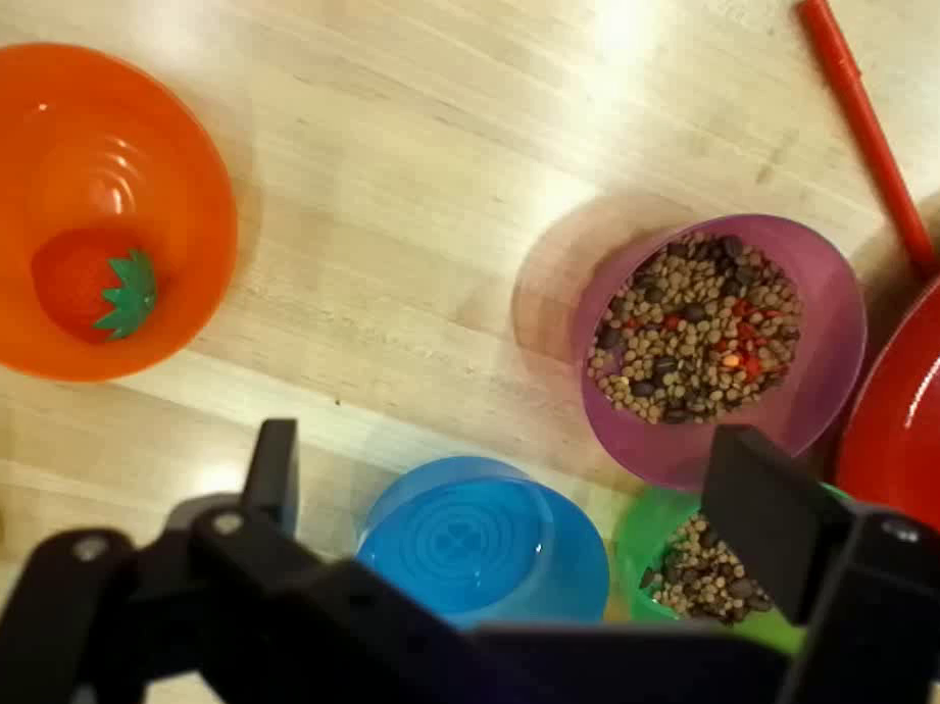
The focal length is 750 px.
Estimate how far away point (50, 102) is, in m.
0.288
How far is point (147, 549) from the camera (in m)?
0.115
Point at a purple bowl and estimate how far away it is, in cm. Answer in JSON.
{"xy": [718, 336], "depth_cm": 33.3}
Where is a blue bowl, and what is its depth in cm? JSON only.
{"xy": [459, 542], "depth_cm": 37.2}
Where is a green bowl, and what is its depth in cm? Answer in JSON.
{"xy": [648, 542], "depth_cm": 34.6}
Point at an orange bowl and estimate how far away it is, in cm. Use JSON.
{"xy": [59, 214], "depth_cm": 30.6}
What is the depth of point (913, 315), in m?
0.332
